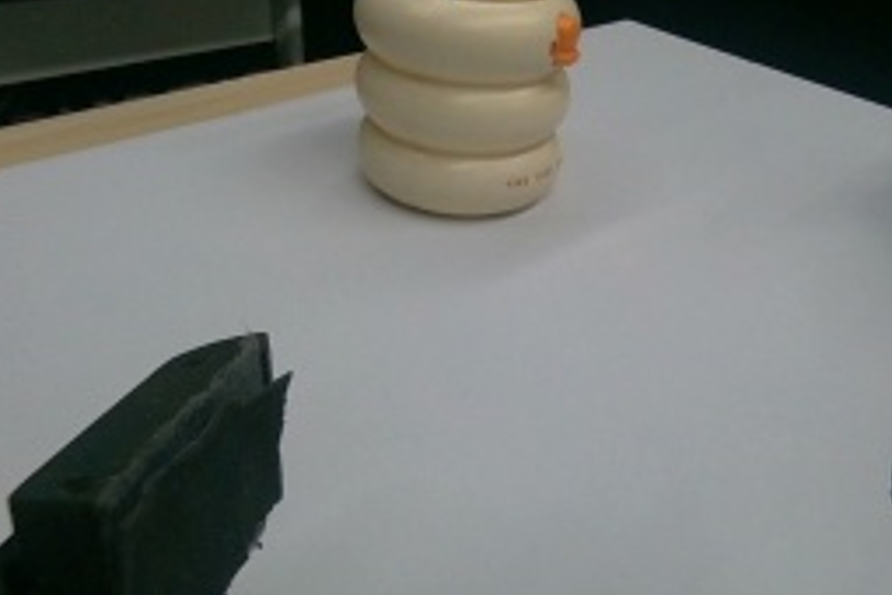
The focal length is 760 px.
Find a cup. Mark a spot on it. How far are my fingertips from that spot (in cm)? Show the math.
Where the fingertips would meet: at (586, 376), depth ≈ 11.4 cm
Cup: at (466, 57), depth ≈ 31.6 cm
Forward = object depth − fingertip depth = 31.6 − 11.4 = 20.2 cm
Right of the fingertips ≈ -3.2 cm
Down from the fingertips ≈ -11.9 cm
Straight-line distance = √(forward² + right² + down²) = √(20.2² + (-3.2)² + (-11.9)²) = 23.7 cm
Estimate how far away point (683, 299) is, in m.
0.338
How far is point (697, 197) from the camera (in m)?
0.419
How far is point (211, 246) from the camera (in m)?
0.326
